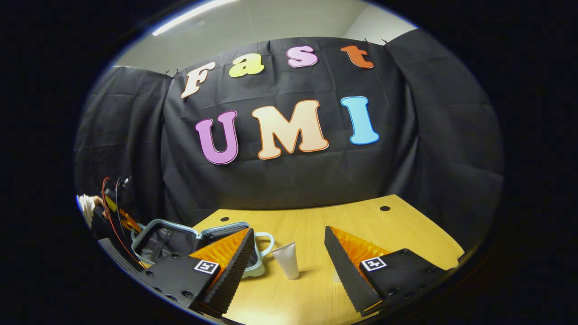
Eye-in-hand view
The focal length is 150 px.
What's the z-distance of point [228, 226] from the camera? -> Approximately 53.5 cm.
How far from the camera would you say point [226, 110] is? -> Approximately 74.6 cm.
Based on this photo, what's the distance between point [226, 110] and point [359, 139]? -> Approximately 78.0 cm.
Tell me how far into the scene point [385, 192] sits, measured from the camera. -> Approximately 72.0 cm.
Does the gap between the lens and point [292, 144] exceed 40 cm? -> Yep.
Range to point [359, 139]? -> Approximately 69.1 cm.
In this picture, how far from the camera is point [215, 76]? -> Approximately 72.0 cm.
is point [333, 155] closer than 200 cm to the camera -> Yep.
